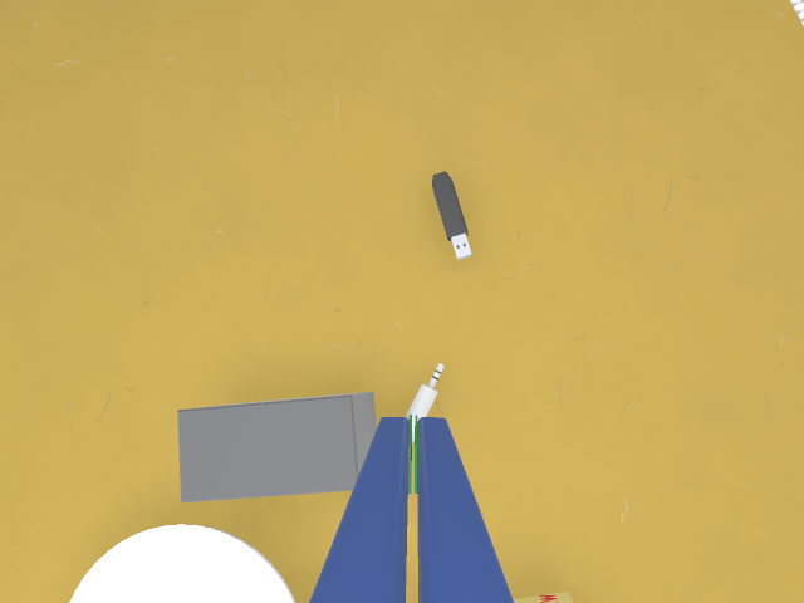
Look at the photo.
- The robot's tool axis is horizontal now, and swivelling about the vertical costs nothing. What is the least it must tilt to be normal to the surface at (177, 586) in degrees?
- 90 deg.
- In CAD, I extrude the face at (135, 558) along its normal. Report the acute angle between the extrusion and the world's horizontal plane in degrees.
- 35 deg.
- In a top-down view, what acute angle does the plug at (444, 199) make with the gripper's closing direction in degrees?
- 74 deg.
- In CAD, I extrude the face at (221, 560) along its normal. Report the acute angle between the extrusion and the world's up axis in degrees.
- 38 deg.
